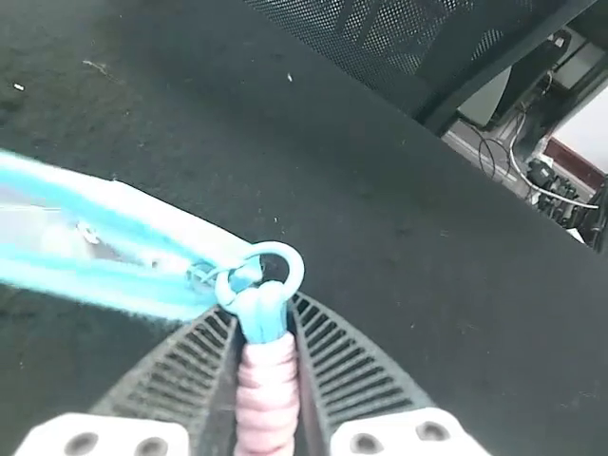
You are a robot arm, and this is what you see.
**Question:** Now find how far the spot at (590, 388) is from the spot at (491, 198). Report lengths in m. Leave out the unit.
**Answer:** 0.178

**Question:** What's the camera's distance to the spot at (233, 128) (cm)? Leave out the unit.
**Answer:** 38.4

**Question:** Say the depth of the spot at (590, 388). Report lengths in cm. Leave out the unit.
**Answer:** 34.4

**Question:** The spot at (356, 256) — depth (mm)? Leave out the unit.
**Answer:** 353

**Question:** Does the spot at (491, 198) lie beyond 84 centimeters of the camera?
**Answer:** no

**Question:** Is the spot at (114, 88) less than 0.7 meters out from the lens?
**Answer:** yes

